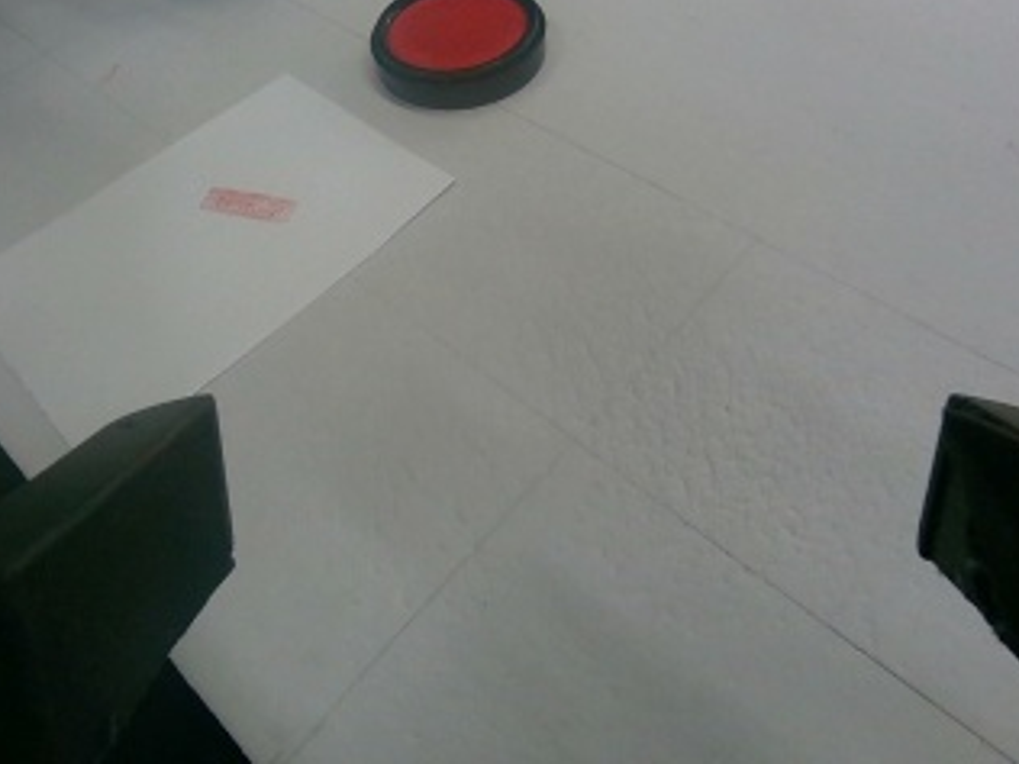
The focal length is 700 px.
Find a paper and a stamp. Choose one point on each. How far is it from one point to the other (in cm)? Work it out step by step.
Paper: pixel (140, 291), depth ≈ 23.2 cm
Stamp: pixel (240, 204), depth ≈ 24.9 cm
Difference across the image ≈ 4.3 cm
Depth difference = 24.9 - 23.2 = 1.7 cm
Straight-line distance = √(difference across the image² + depth difference²) = √(4.3² + 1.7²) = 4.6 cm
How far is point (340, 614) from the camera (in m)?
0.172
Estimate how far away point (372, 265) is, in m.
0.229
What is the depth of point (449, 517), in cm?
18.3
